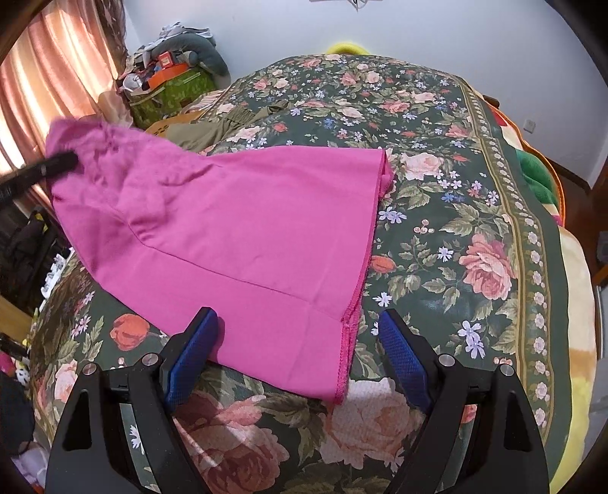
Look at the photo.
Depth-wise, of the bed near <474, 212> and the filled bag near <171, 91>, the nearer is the bed.
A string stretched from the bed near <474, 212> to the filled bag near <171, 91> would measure 1664 mm.
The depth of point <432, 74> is 370 mm.
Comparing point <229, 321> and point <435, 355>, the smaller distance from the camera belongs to point <435, 355>.
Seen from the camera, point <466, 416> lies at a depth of 79 mm.
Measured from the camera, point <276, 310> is 120 mm away.
